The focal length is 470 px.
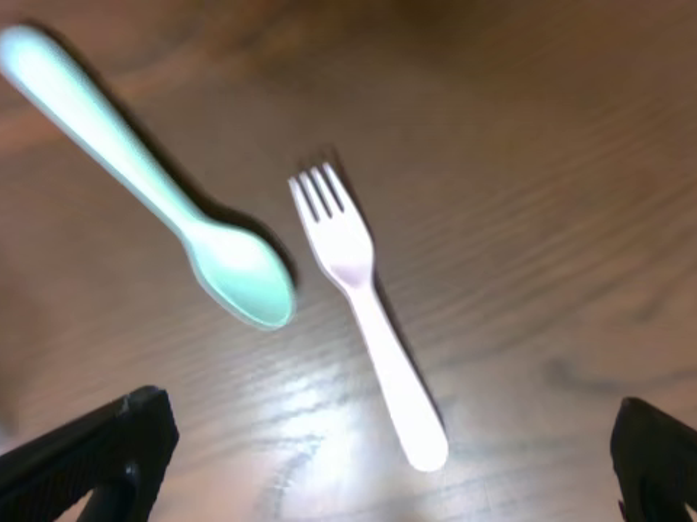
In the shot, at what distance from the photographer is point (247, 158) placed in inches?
8.20

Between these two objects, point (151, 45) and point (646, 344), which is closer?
point (151, 45)

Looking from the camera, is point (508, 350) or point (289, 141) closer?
point (289, 141)

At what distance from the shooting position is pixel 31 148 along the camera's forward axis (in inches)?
8.25

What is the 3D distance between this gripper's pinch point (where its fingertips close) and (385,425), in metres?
0.153

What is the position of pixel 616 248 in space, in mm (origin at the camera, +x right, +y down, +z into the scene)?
(127, -6, 214)

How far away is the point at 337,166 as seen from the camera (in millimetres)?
208

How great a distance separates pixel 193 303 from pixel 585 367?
194 millimetres

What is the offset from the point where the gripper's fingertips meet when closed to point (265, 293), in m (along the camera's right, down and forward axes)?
(-0.044, -0.020, 0.119)

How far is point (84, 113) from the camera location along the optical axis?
19.9 cm

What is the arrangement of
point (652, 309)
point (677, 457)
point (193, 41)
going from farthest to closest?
1. point (652, 309)
2. point (193, 41)
3. point (677, 457)

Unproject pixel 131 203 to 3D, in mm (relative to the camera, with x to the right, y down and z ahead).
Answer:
(-95, -25, 214)

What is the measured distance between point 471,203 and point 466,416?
109 mm

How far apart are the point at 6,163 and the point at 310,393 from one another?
0.168 metres

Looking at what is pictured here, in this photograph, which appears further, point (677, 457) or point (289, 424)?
point (289, 424)

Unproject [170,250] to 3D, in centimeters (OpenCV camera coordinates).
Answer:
(-8.0, -0.5, 21.9)

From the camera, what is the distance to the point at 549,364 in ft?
0.751

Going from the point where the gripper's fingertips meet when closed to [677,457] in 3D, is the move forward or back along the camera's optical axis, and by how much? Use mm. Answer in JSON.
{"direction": "back", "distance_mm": 27}

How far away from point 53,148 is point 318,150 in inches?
4.43

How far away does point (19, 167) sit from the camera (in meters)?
0.212

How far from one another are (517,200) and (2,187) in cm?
22.6

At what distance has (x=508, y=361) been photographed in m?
0.229

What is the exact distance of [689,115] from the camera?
19.8 cm

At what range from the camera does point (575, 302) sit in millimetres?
221

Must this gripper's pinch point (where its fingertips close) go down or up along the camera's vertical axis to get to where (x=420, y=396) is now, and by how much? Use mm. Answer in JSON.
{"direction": "down", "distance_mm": 33}

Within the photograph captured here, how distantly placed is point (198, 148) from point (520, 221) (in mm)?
147

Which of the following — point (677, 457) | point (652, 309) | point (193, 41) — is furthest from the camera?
point (652, 309)
